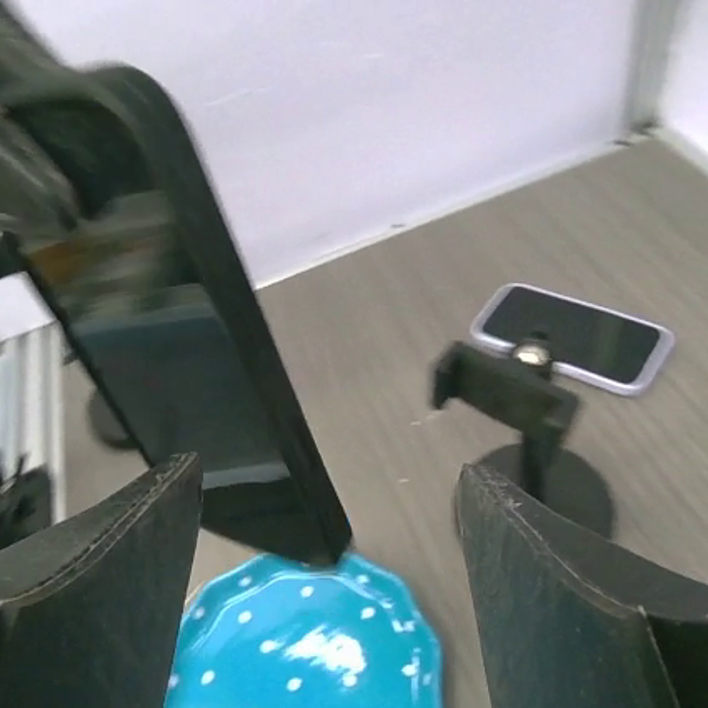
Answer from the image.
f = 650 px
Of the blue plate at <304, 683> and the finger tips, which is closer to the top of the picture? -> the finger tips
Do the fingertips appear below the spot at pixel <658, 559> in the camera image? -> no
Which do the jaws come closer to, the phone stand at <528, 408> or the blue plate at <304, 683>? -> phone stand
